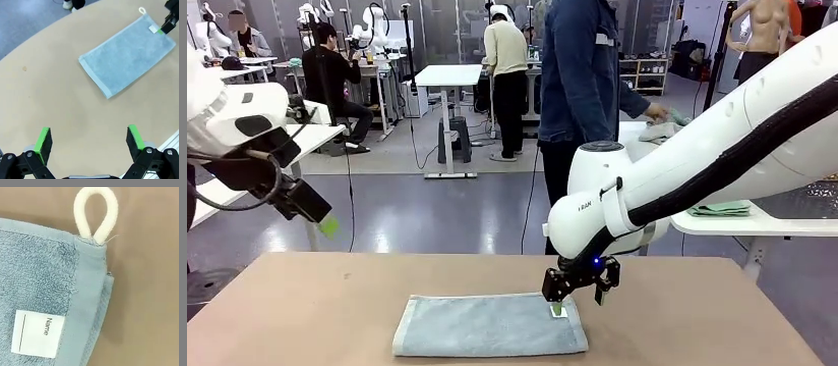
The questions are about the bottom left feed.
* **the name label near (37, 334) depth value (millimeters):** 167
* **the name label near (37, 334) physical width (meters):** 0.033
